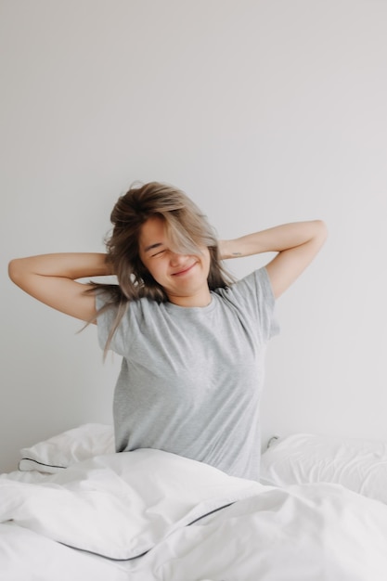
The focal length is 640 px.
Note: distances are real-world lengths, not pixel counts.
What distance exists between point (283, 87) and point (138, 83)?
19.1 inches

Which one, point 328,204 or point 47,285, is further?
point 328,204

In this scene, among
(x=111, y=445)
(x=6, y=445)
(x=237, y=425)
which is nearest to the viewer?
(x=237, y=425)

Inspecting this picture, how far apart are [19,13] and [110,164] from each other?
0.62 meters

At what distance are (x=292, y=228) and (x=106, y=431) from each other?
92 cm

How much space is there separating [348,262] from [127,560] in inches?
49.7

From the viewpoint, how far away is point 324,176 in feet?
6.82

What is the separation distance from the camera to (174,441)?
156 centimetres

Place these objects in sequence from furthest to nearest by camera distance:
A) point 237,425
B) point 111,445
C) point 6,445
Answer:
point 6,445
point 111,445
point 237,425

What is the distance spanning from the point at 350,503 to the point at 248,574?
0.74 feet

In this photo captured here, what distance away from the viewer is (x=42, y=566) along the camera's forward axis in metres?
1.02

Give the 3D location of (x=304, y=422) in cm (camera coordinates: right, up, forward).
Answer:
(37, -44, 216)

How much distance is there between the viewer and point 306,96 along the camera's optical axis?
6.80 feet

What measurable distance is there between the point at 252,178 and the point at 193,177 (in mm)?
200

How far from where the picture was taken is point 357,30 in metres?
2.03

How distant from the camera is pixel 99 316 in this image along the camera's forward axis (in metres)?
1.61

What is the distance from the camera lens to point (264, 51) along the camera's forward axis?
81.9 inches

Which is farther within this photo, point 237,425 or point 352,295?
point 352,295

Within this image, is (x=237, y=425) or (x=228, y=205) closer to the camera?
(x=237, y=425)

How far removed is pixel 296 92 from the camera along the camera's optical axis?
81.7 inches

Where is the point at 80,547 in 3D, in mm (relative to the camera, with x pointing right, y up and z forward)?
(-196, -444, 1113)

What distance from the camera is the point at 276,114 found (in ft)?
6.87

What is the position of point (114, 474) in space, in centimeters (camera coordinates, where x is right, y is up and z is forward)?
(-17, -40, 140)
